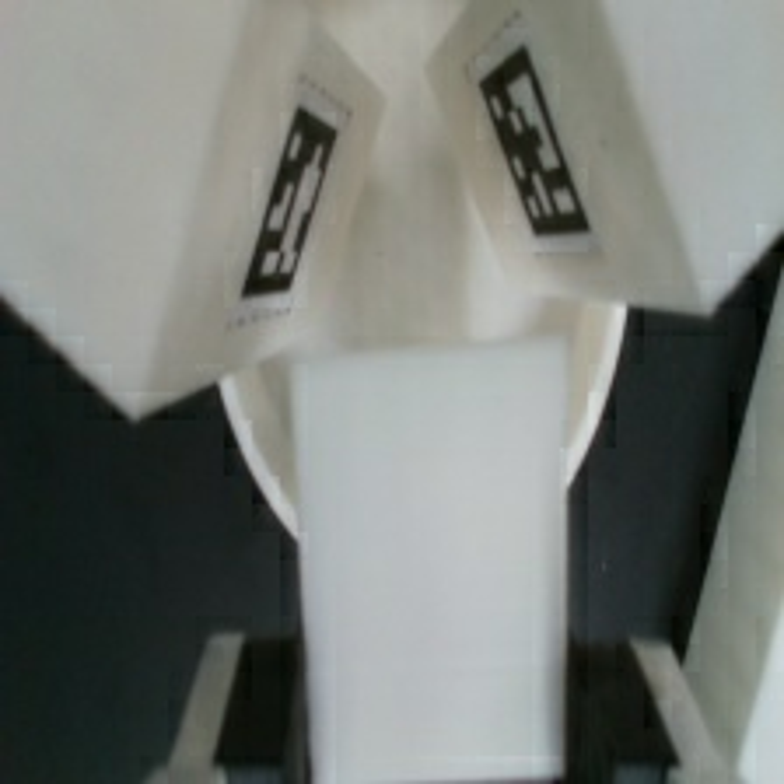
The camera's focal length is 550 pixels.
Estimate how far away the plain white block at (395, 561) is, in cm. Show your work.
Real span ≈ 3.8 cm
Edges: (302, 561), (565, 561)
Apparent span = 565 − 302 = 263 px
Distance = focal length × real span / apparent span = 550 × 3.8 / 263 = 7.9 cm
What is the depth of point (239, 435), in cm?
14.5
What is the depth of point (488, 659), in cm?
8.1
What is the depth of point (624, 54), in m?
0.06
